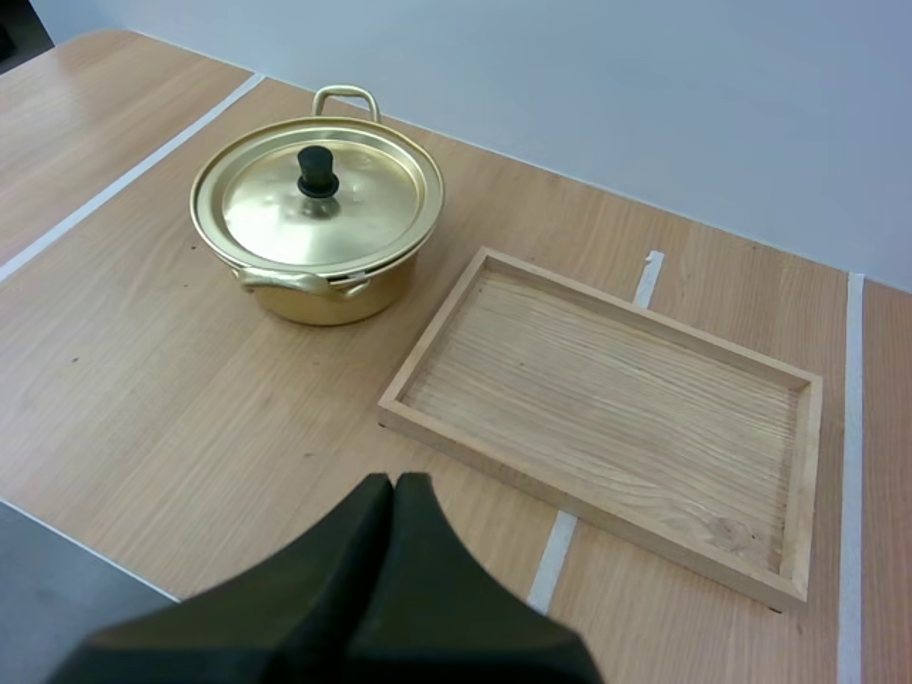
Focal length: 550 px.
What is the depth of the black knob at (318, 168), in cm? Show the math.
Actual size ~ 3.4 cm
Opposite edges: (318, 146), (318, 198)
Apparent size = 198 - 146 = 52 px
Depth = focal length * actual size / apparent size = 550 * 3.4 / 52 = 36.0 cm
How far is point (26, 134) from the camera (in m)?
0.502
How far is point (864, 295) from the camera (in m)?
0.457
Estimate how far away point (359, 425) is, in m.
0.358
